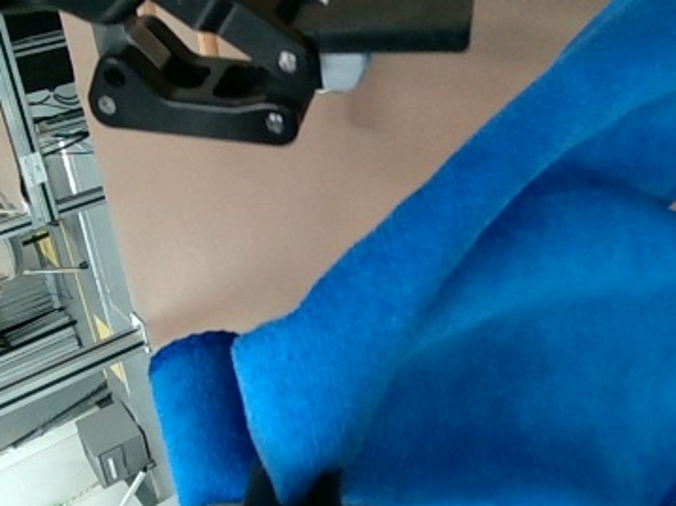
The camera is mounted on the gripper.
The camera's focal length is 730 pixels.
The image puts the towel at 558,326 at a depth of 175 millimetres.
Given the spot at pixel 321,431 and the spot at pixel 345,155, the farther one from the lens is the spot at pixel 345,155.
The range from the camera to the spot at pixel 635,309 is 178 millimetres.
